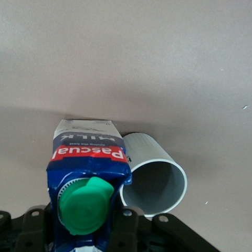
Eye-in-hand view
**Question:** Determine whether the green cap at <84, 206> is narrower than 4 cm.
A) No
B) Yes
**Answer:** B

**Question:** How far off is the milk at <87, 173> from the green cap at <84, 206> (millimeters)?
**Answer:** 18 mm

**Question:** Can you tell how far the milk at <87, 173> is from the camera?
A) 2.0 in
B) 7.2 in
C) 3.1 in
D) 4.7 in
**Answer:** D

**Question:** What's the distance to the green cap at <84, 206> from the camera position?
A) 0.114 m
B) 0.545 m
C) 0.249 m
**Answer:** A

